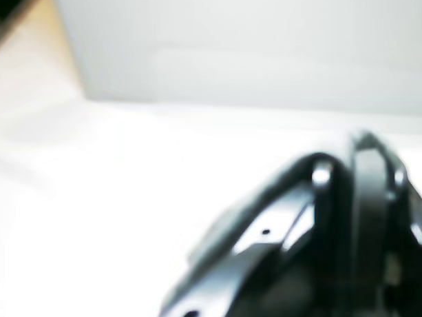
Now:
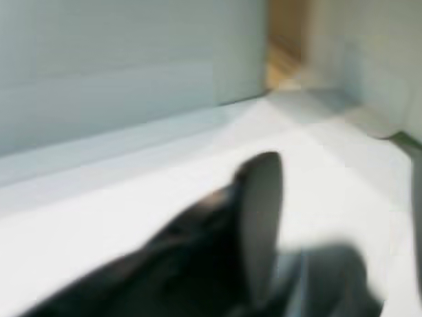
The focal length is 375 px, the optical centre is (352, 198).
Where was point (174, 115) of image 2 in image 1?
[399, 111]
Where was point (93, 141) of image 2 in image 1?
[337, 114]
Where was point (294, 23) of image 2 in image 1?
out of view
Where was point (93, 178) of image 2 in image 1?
[336, 140]
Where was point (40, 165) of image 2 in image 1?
[301, 121]
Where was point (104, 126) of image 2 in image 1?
[351, 104]
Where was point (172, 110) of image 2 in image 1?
[401, 106]
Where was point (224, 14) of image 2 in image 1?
out of view
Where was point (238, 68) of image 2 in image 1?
out of view
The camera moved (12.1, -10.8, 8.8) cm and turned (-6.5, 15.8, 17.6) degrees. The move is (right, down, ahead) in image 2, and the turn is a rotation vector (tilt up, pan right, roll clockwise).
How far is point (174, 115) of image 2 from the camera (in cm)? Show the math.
Same point in image 1: (399, 111)
Lens distortion: small
With the camera's turn undone = (399, 111) rotated by (6.5, -15.8, -17.6) degrees = (259, 69)
Disparity in x = 259 - 174 = 85 px
Pixels from centre = 259 - 352 = -93 px
Depth = (focal length * move right - pixels from centre * move ahead) / disparity = (375 * 12.1 - (-93) * 8.8) / 85 = (4537.5 - (-818.4)) / 85 = 5355.9 / 85 = 63.0 cm
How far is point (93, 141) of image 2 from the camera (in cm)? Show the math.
Same point in image 1: (337, 114)
Lens distortion: small
With the camera's turn undone = (337, 114) rotated by (6.5, -15.8, -17.6) degrees = (194, 88)
Disparity in x = 194 - 93 = 101 px
Pixels from centre = 194 - 352 = -158 px
Depth = (focal length * move right - pixels from centre * move ahead) / disparity = (375 * 12.1 - (-158) * 8.8) / 101 = (4537.5 - (-1390.4)) / 101 = 5927.9 / 101 = 58.7 cm
